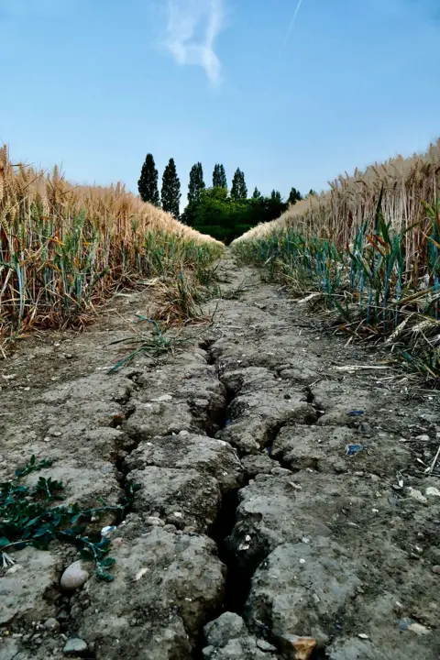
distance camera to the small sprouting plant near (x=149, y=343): 125 centimeters
